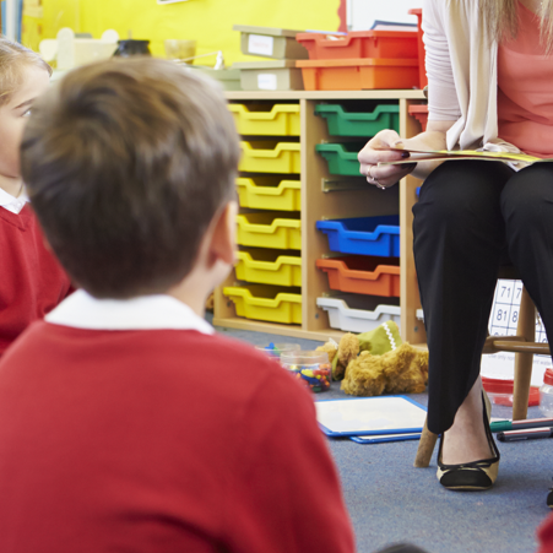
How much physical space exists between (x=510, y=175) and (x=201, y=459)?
106 centimetres

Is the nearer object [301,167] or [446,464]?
[446,464]

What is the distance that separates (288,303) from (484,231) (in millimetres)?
1630

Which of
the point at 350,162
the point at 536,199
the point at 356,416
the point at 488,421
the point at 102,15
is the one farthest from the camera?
the point at 102,15

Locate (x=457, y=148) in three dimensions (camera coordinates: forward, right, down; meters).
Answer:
(1.80, 0.29, -0.21)

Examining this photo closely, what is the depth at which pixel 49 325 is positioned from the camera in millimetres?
770

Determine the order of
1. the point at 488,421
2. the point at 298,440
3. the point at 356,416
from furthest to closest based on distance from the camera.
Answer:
1. the point at 356,416
2. the point at 488,421
3. the point at 298,440

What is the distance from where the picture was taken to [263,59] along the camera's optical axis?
3410 mm

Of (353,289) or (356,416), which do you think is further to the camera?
(353,289)

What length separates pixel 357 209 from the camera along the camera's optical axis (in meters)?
3.19

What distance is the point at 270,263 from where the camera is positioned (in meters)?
3.24

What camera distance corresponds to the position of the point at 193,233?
754 millimetres

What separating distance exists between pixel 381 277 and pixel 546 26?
1.30m

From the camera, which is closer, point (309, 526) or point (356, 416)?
point (309, 526)

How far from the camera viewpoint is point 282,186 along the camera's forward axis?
10.1 ft

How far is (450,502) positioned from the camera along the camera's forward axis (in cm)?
167

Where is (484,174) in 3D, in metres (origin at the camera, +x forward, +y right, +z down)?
(1.62, 0.30, -0.15)

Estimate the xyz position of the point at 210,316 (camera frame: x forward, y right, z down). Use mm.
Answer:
(3650, -212, 130)

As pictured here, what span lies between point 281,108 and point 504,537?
5.86 ft

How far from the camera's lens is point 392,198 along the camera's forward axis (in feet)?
10.8

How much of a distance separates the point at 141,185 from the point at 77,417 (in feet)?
0.49

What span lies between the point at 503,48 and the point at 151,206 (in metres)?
1.14

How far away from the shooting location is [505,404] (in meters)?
2.31
